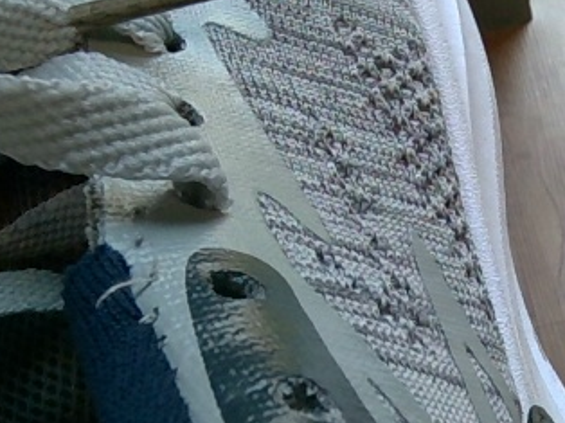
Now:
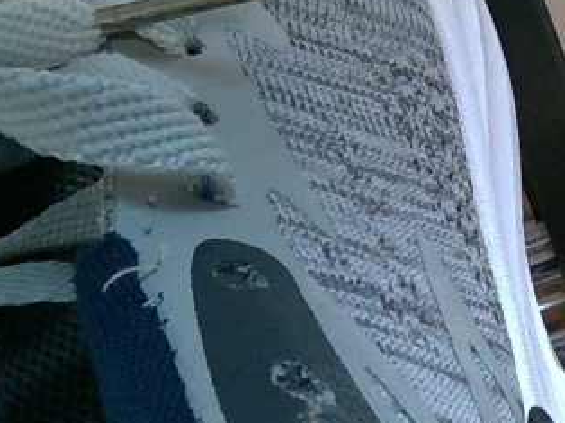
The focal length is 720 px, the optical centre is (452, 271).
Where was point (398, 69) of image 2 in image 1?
moved
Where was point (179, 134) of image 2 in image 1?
moved
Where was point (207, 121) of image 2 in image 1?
moved
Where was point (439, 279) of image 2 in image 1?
moved
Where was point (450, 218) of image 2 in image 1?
moved
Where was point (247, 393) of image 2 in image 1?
on the gripper
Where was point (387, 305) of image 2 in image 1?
moved
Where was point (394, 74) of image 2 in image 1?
moved
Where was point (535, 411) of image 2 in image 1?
on the gripper
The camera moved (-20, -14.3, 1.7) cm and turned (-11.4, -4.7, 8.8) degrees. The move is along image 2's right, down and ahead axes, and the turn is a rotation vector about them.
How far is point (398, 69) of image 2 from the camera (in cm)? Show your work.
In image 1: it moved, so can't triangulate
Depth ≈ 10.0 cm
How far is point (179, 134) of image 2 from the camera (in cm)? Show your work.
In image 1: it moved, so can't triangulate
Depth ≈ 7.0 cm
